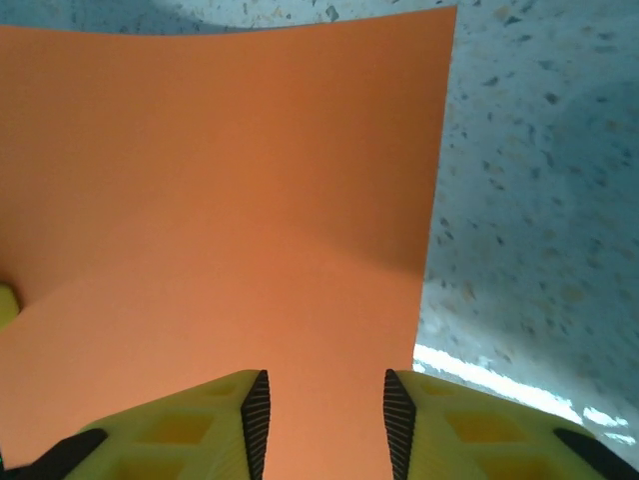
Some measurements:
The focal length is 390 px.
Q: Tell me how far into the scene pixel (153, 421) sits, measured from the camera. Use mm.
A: 67 mm.
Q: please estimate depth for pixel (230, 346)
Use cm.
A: 15.6 cm.
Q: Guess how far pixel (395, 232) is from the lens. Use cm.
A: 11.5 cm.
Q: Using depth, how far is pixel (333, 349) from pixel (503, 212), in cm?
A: 7.2 cm.
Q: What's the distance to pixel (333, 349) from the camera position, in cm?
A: 13.5 cm.
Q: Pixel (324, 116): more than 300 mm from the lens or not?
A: No.
